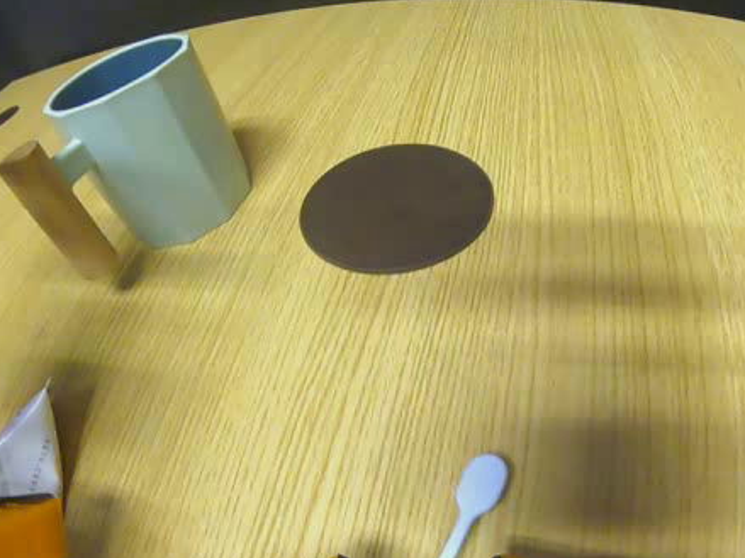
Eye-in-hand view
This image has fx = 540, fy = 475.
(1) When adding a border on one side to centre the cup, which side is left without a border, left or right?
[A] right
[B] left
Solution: A
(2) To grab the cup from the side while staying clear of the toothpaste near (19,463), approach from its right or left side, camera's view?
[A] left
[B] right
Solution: B
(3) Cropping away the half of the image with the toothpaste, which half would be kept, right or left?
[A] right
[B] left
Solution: A
